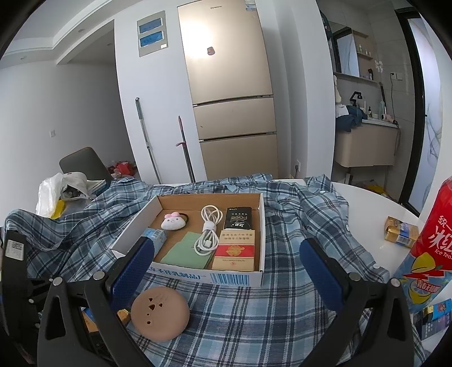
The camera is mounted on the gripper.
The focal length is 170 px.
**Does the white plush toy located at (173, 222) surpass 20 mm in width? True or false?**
True

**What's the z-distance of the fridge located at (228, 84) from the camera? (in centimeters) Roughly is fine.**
94 cm

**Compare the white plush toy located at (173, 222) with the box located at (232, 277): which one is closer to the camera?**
The box

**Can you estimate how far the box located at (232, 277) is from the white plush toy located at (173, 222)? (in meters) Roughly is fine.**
0.17 m

